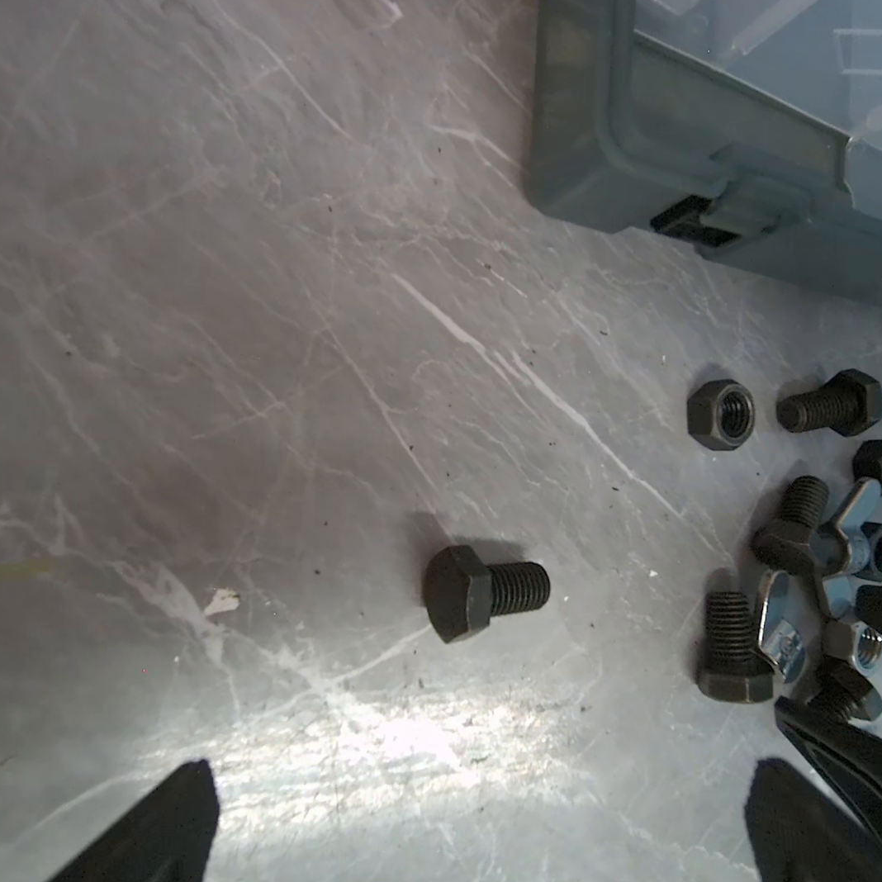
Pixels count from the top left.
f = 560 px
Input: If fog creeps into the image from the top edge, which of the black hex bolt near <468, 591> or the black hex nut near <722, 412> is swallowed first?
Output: the black hex nut
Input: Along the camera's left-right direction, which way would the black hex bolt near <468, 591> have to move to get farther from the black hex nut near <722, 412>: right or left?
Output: left
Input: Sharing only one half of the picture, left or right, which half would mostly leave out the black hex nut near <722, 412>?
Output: left
